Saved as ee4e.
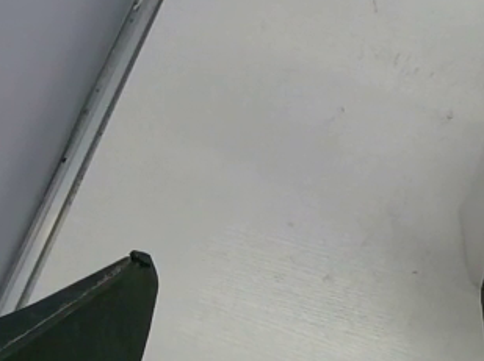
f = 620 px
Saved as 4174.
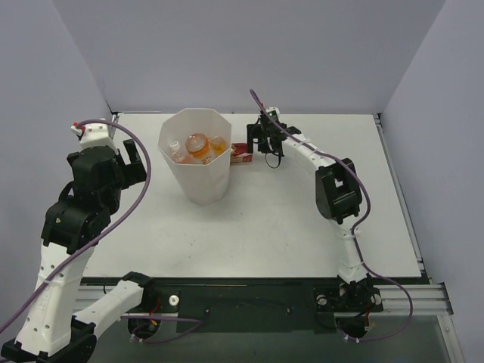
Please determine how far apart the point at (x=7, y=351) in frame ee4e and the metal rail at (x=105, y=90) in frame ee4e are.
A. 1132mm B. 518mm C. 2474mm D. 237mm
B
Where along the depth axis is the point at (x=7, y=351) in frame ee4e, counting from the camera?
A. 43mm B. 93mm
B
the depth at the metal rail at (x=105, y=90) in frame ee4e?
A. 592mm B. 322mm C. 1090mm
A
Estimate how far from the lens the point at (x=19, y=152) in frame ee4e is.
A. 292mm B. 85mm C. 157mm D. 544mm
D
